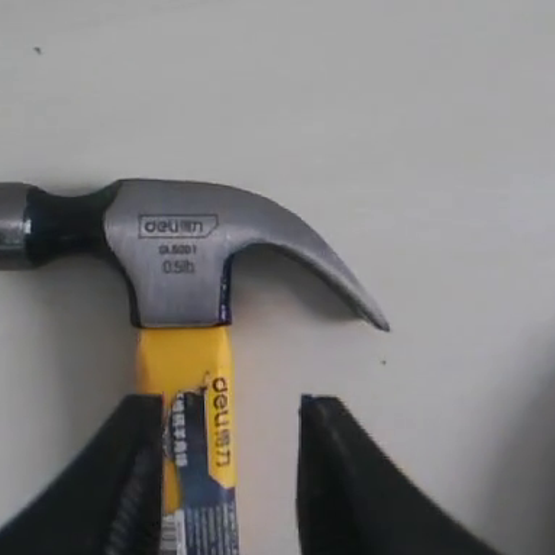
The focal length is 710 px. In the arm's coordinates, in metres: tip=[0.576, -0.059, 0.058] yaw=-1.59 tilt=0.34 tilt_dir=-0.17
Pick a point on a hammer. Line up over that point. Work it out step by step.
Hammer: at (171, 235)
Spot straight below the gripper: (222, 375)
Gap right in the picture ~ -0.013 m
Gap up in the picture ~ 0.036 m
Picture right, in the arm's axes = (cos(yaw), sin(yaw)) = (cos(-1.59), sin(-1.59)) = (-0.019, -1.000)
Picture up, in the arm's axes = (-sin(yaw), cos(yaw)) = (1.000, -0.019)
Move = gap right * picture right + gap up * picture up = -0.013 * (-0.019, -1.000) + 0.036 * (1.000, -0.019) = (0.036, 0.012) m
Target = tip + move = (0.576, -0.059) + (0.036, 0.012) = (0.612, -0.047) m
Distance to move = sqrt(0.036**2 + 0.012**2) = 0.038 m
Lined up already (within 0.02 m)? 0.038 >= 0.02, so no
